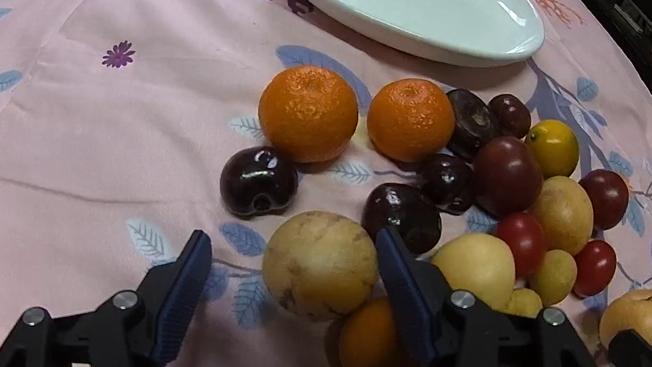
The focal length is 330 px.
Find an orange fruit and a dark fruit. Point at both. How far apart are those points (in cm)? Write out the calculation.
Orange fruit: pixel (308, 109), depth ≈ 14.1 cm
Dark fruit: pixel (257, 180), depth ≈ 13.5 cm
Offset across the image ≈ 3.6 cm
Depth offset = 14.1 − 13.5 = 0.6 cm
Distance = √(offset across the image² + depth offset²) = √(3.6² + 0.6²) = 3.6 cm
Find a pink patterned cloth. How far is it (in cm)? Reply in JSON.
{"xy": [52, 156], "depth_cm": 15.3}
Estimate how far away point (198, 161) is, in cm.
15.9
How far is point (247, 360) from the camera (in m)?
0.108
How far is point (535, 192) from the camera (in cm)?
13.4
